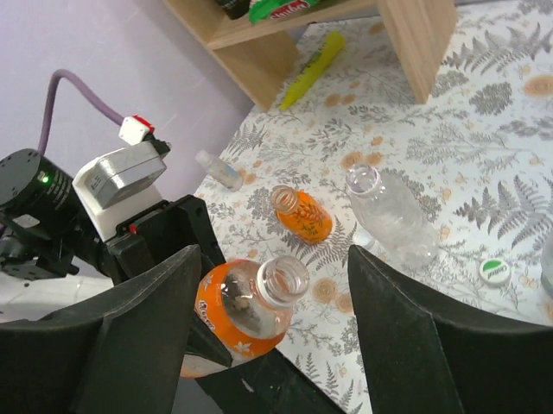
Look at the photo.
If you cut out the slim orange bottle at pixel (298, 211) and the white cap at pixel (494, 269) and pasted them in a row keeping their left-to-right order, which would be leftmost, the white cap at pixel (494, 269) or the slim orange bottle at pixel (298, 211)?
The slim orange bottle.
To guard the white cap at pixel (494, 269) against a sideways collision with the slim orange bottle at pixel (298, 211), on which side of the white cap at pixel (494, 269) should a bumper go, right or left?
Left.
